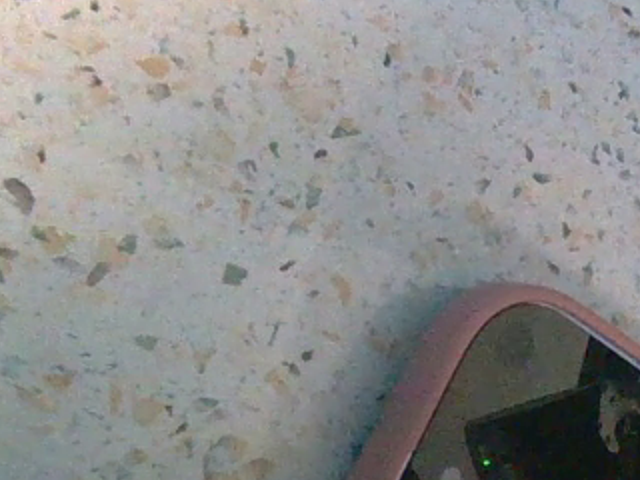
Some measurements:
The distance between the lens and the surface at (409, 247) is 11.1 centimeters.
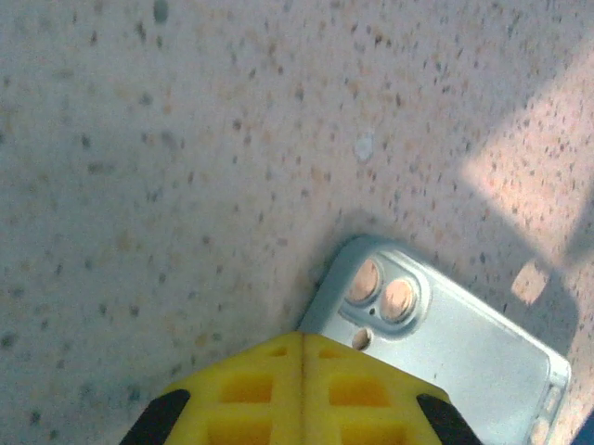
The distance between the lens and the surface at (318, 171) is 10.3 centimeters.
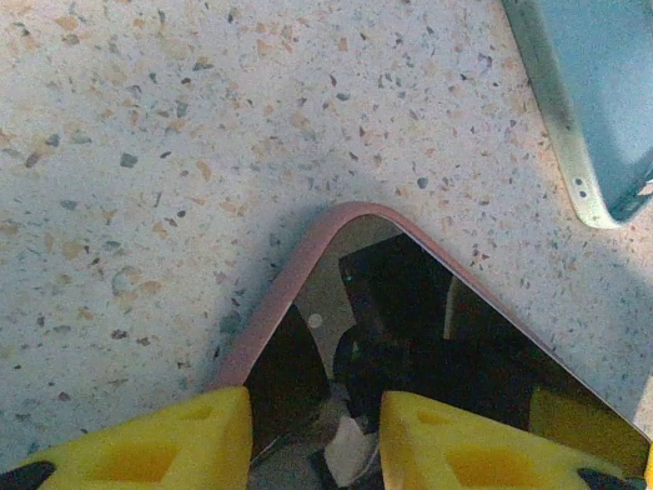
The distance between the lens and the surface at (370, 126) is 12.1 centimeters.
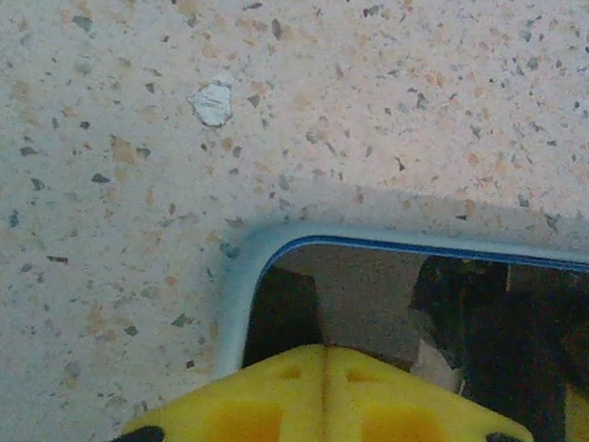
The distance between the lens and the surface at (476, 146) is 12.0 centimeters.
